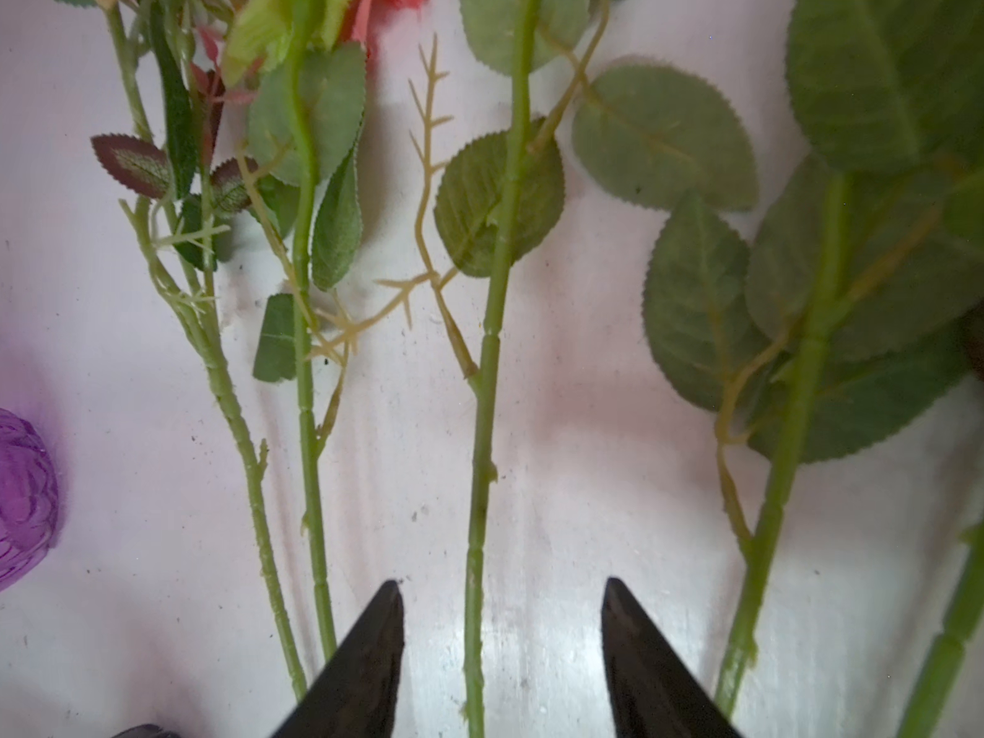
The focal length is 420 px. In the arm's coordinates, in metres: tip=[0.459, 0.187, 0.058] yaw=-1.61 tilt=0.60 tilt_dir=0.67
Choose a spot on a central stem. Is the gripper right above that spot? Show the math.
Central stem: pixel (482, 446)
Where the gripper would land: (541, 530)
Gap right in the image ≈ -0.017 m
Gap up in the image ≈ 0.025 m
Image right, in the arm's axes = (cos(yaw), sin(yaw)) = (cos(-1.61), sin(-1.61)) = (-0.039, -0.999)
Image up, in the arm's axes = (-sin(yaw), cos(yaw)) = (0.999, -0.039)
Move = gap right · image right + gap up · image up = -0.017 · (-0.039, -0.999) + 0.025 · (0.999, -0.039) = (0.026, 0.016) m
Goal = tip + move = (0.459, 0.187) + (0.026, 0.016) = (0.485, 0.203) m
Distance to move = √(0.026² + 0.016²) = 0.031 m
Lined up (within 0.02 m)? 0.031 ≥ 0.02, so no
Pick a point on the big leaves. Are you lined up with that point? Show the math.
Big leaves: pixel (888, 252)
Where the gripper would land: (541, 530)
Gap right in the image ≈ 0.076 m
Gap up in the image ≈ 0.071 m
Image right, in the arm's axes = (cos(yaw), sin(yaw)) = (cos(-1.61), sin(-1.61)) = (-0.039, -0.999)
Image up, in the arm's axes = (-sin(yaw), cos(yaw)) = (0.999, -0.039)
Move = gap right · image right + gap up · image up = 0.076 · (-0.039, -0.999) + 0.071 · (0.999, -0.039) = (0.068, -0.079) m
Goal = tip + move = (0.459, 0.187) + (0.068, -0.079) = (0.527, 0.108) m
Distance to move = √(0.068² + (-0.079)²) = 0.104 m
Lined up (within 0.02 m)? 0.104 ≥ 0.02, so no
